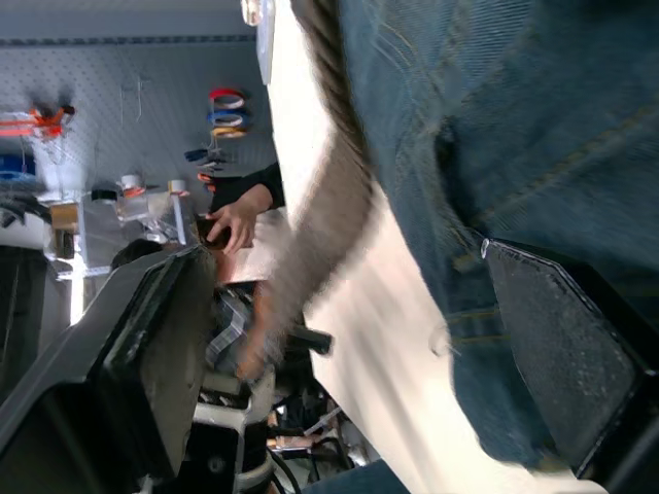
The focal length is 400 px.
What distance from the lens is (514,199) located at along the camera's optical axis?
10.4 cm

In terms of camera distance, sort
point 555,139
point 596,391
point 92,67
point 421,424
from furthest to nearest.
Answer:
point 92,67 → point 421,424 → point 555,139 → point 596,391

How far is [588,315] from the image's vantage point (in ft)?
0.209

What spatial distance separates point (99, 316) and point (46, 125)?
1146 millimetres

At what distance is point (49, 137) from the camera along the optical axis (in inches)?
39.83

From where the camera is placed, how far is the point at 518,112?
0.316 feet

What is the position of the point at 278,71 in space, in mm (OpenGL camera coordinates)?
(-77, 254, -591)

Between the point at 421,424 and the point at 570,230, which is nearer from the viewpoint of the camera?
the point at 570,230

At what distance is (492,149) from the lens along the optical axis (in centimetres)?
10.6

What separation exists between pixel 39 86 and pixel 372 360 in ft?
3.132

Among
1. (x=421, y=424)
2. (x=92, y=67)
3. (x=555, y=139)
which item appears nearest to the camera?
(x=555, y=139)

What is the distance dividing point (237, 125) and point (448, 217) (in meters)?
1.073

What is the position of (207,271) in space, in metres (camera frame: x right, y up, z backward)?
(-0.030, -0.007, -0.097)

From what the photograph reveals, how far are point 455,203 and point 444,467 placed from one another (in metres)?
0.202

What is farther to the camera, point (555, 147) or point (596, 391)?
point (555, 147)

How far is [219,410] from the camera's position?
0.199 meters

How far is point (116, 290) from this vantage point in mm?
68

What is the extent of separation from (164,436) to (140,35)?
3.027 feet

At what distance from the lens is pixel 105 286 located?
0.070 meters

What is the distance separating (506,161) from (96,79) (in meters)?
1.013

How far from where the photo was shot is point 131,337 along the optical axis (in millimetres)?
61

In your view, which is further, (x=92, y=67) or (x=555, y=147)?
(x=92, y=67)

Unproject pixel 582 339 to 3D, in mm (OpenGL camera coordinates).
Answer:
(41, -16, -65)
